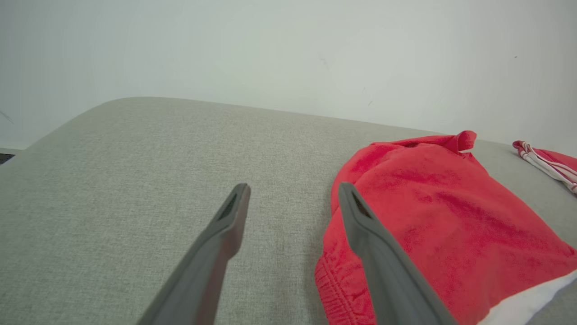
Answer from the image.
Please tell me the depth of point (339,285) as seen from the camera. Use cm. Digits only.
13.7
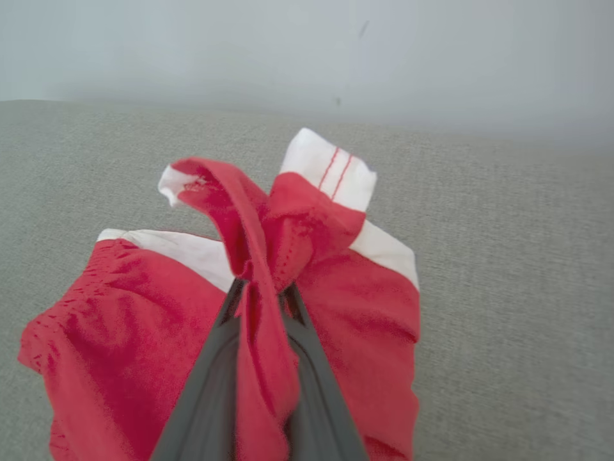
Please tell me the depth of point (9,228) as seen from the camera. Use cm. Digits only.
22.4
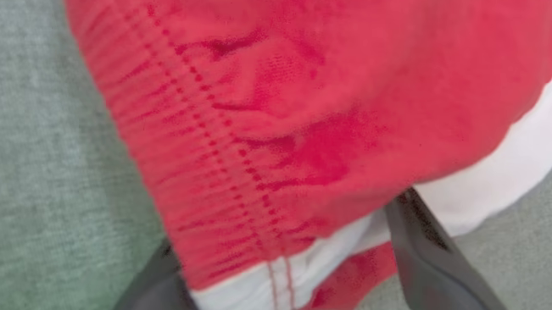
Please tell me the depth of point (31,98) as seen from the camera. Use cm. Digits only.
8.4
